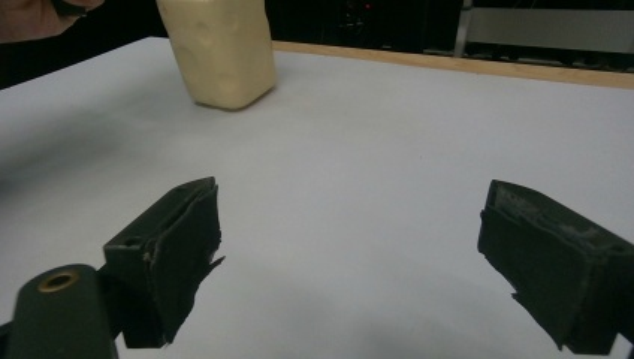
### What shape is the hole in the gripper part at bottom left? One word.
Round

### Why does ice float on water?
Ice floats because it is less dense than liquid water.

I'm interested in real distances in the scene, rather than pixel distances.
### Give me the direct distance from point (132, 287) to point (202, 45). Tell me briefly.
Estimated: 11.4 in.

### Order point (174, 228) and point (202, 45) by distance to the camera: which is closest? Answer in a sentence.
That would be point (174, 228).

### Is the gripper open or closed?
The gripper is open.

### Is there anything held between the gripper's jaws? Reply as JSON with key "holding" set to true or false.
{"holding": false}

